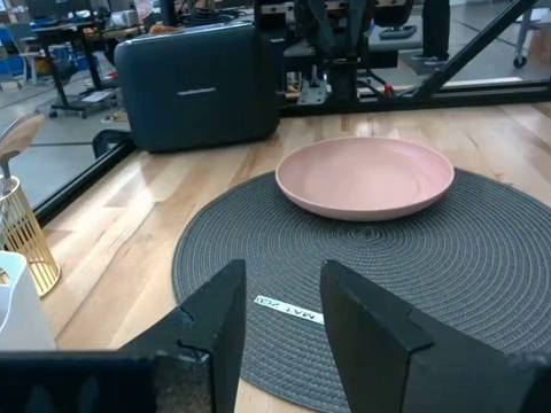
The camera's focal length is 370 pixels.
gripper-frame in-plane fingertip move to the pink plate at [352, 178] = 11.4 cm right, then 6.2 cm down.
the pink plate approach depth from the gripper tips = 34.2 cm.
